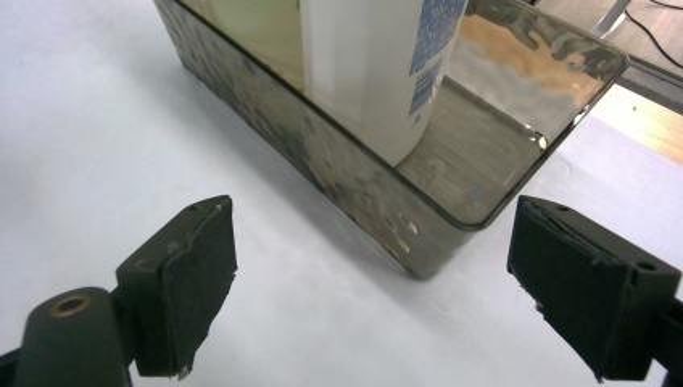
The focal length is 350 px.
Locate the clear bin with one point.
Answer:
(450,218)

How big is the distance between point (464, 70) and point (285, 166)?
15.8 cm

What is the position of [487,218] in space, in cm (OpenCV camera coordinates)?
(5.7, 1.0, 13.6)

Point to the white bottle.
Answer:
(379, 73)

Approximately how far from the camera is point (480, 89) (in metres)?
0.271

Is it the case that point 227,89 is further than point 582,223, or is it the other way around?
point 227,89

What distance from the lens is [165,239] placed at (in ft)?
0.239

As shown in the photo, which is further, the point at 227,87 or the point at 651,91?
the point at 651,91

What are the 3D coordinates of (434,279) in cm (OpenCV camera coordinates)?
(5.4, 5.0, 20.1)

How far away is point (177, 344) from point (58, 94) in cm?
29.1

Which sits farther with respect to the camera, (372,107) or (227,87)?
(227,87)

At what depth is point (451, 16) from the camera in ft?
0.506

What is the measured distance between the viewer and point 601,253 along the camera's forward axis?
0.069 metres

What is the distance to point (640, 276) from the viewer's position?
0.062 m

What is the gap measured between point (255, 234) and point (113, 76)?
186 millimetres

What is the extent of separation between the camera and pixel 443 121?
10.28 inches

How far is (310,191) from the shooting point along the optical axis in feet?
0.749

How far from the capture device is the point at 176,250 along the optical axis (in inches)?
2.73

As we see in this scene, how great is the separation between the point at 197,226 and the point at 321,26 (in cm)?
9.6
